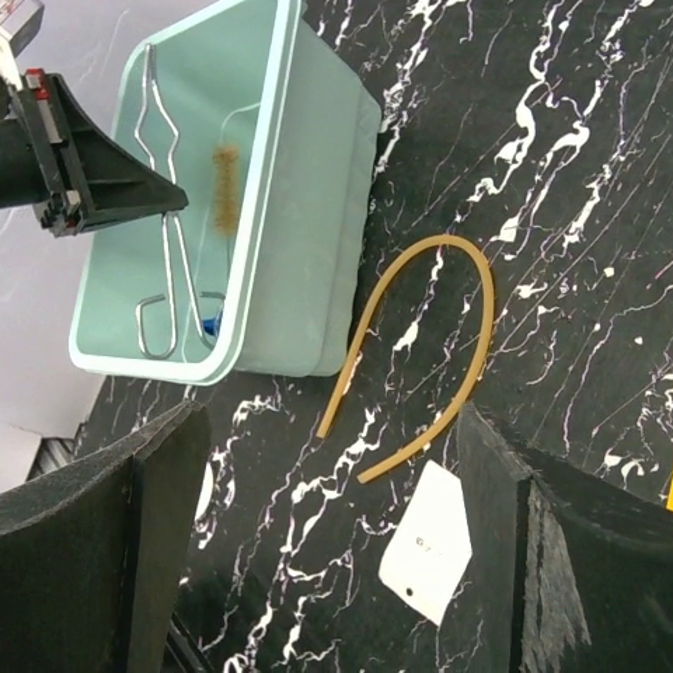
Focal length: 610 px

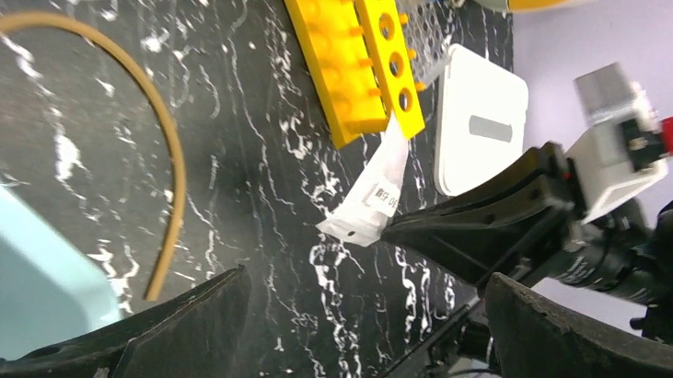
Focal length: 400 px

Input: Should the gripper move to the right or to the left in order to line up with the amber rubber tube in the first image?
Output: Right.
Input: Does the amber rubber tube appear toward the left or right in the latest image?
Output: Left.
